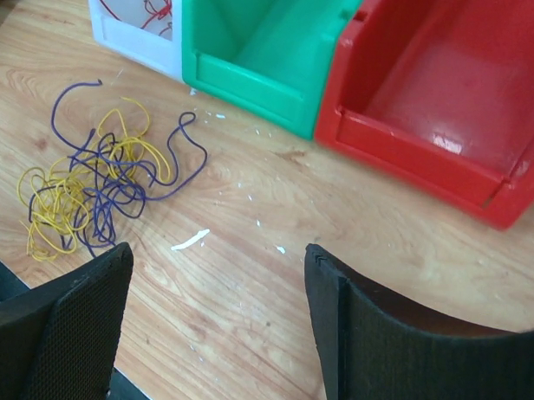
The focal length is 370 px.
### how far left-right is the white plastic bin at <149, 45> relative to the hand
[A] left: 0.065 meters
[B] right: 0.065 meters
[A]

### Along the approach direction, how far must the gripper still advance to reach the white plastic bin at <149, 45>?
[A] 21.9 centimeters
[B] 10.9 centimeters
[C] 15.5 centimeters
[A]

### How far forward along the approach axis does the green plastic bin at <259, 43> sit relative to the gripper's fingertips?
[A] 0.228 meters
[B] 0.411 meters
[A]

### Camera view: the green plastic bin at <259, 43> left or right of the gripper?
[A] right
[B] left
[A]

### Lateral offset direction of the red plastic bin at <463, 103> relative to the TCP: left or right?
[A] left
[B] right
[B]

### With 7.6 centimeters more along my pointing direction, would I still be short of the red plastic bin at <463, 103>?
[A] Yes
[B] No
[A]

